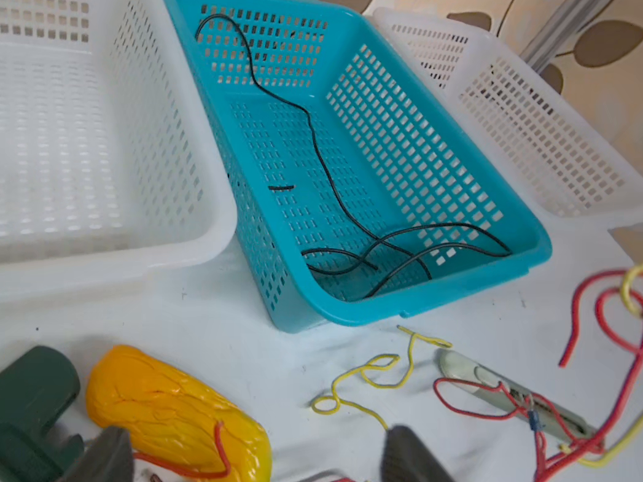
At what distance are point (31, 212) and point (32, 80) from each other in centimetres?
14.8

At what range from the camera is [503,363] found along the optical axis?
43.3 cm

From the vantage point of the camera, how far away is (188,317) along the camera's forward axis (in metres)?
0.302

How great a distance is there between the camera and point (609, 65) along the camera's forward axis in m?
0.738

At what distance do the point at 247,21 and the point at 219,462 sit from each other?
392 millimetres

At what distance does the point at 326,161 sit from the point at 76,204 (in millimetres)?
275

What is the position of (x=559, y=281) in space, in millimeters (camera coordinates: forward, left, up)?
(556, -283, -44)

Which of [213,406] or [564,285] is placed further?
[564,285]

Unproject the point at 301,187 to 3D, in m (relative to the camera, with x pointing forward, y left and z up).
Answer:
(0.437, 0.024, 0.054)

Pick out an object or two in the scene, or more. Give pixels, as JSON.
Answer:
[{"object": "red cable", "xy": [222, 451]}]

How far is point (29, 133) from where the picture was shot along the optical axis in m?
0.315

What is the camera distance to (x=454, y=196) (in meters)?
0.432

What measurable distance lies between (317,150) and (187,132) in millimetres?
234

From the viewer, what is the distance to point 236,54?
0.444 m

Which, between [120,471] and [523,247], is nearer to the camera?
[120,471]

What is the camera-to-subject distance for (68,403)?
224mm

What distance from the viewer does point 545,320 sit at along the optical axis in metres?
0.499

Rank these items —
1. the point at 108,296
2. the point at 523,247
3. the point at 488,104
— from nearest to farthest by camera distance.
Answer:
1. the point at 108,296
2. the point at 523,247
3. the point at 488,104
